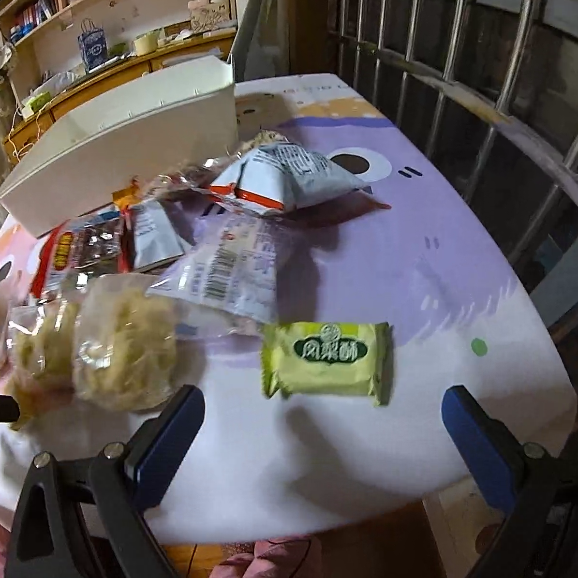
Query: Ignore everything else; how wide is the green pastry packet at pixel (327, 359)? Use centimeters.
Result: ~4.0 cm
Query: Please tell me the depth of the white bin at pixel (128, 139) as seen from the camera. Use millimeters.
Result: ~201 mm
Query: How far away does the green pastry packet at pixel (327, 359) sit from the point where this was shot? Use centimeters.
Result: ~15.4 cm
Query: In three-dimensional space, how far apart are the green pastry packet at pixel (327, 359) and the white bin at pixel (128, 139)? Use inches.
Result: ~10.4 in
